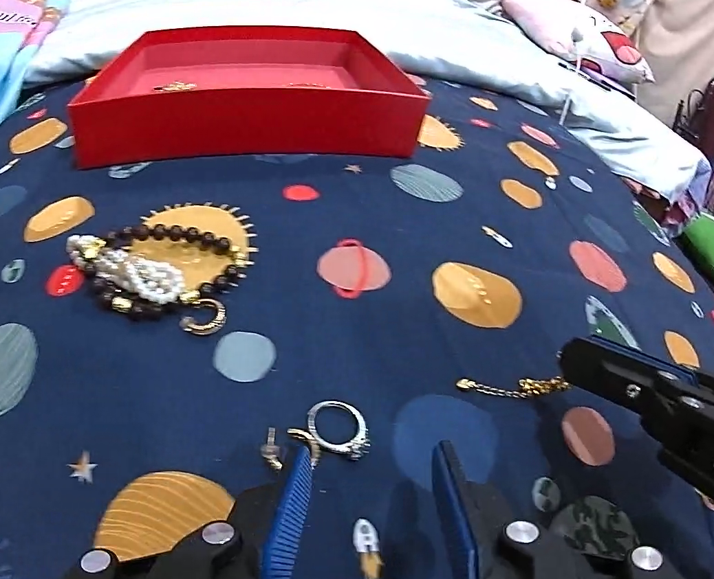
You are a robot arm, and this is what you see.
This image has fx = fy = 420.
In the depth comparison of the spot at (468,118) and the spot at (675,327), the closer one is the spot at (675,327).
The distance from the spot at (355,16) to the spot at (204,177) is 54 centimeters.
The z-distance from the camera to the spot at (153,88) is 35 centimeters.
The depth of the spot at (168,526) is 11 centimeters.
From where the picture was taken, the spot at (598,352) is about 14 centimeters away.
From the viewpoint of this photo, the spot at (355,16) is 60 centimeters away.
